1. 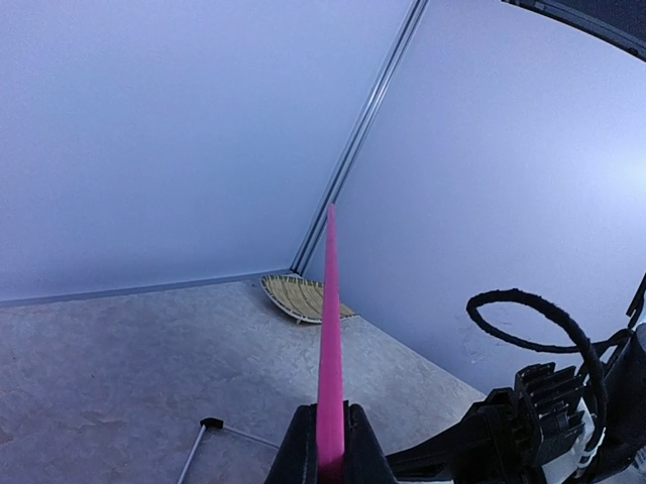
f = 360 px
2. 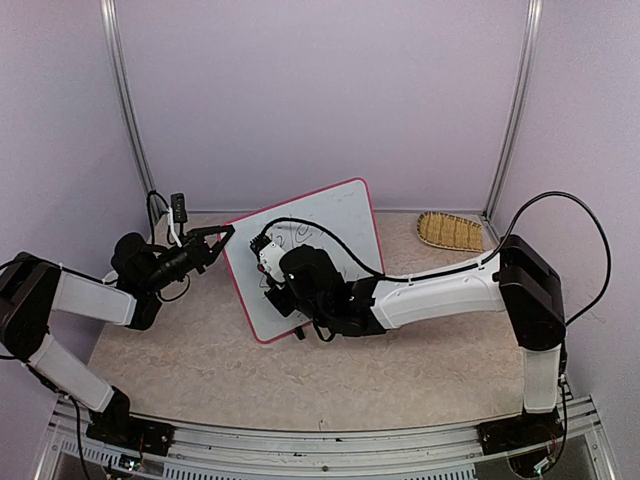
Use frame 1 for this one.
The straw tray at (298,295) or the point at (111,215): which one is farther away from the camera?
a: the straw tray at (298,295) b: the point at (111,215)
a
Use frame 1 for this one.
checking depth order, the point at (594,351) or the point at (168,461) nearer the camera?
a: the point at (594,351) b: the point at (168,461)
a
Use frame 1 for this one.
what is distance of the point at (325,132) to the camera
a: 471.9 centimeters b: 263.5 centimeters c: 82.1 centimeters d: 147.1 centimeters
c
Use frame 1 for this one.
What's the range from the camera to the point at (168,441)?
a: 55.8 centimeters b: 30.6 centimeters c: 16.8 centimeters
b
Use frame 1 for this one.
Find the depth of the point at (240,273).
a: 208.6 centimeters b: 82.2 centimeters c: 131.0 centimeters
b
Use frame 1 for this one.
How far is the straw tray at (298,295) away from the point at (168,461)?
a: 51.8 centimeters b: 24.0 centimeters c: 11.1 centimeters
a
